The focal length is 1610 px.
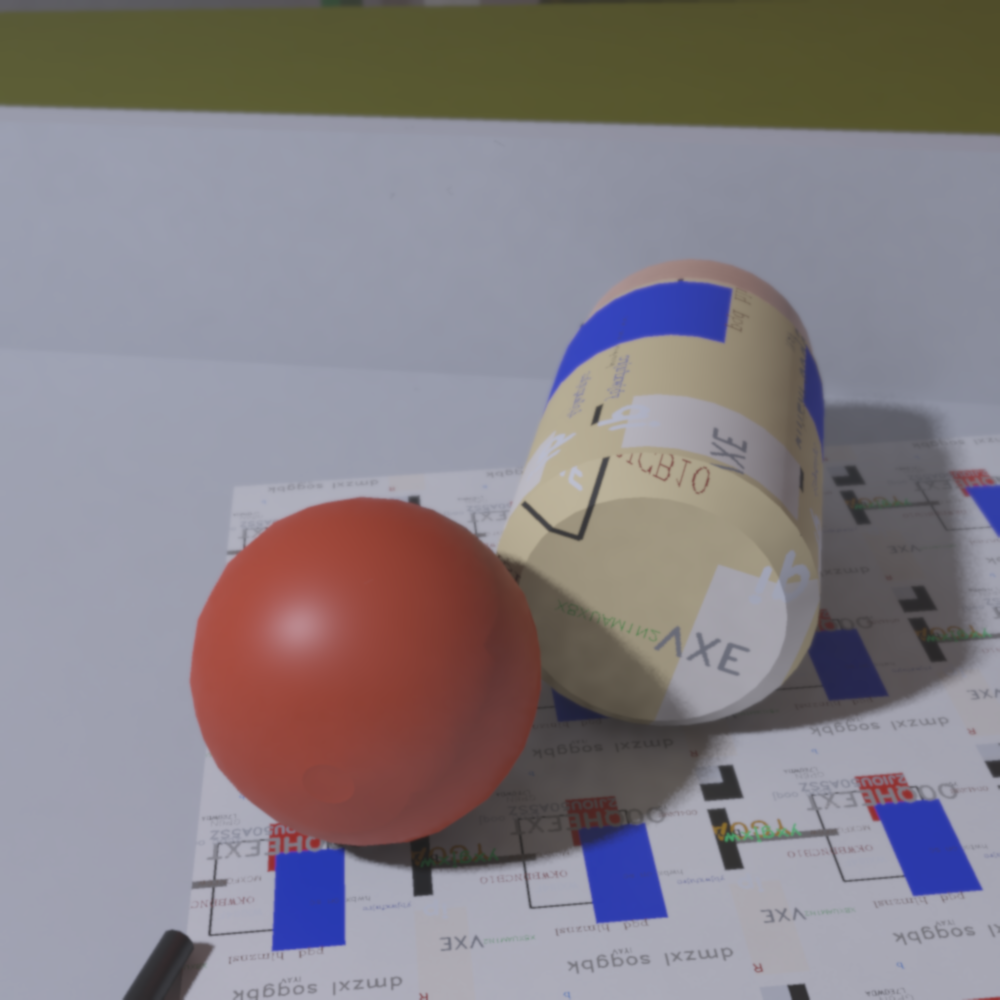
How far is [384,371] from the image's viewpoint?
477 mm

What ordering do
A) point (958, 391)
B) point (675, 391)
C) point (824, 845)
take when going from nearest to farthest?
point (824, 845), point (675, 391), point (958, 391)

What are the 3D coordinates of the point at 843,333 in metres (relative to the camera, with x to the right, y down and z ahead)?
(0.095, -0.046, 0.445)

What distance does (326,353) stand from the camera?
18.82 inches

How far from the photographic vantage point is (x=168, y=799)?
315 millimetres

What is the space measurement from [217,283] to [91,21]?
1.485 feet

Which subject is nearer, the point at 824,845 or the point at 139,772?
the point at 824,845

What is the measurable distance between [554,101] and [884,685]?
0.435 m

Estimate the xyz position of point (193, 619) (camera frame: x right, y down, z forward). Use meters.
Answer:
(-0.070, 0.027, 0.369)

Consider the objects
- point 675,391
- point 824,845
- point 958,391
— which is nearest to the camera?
point 824,845

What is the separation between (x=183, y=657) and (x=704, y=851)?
0.413 feet

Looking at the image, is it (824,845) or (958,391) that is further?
(958,391)

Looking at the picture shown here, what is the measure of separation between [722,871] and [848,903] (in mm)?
23

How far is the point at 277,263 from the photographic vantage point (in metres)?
0.466

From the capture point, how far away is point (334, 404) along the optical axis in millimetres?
459

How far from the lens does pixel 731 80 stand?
0.734m

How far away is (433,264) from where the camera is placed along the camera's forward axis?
1.500ft

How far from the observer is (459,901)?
0.949ft

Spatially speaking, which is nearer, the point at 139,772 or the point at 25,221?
the point at 139,772

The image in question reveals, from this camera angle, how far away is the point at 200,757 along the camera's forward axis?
0.326 m

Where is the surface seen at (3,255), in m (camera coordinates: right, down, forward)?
(-0.148, -0.073, 0.481)

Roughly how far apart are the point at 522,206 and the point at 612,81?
31.8 cm

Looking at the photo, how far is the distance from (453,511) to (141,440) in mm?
97
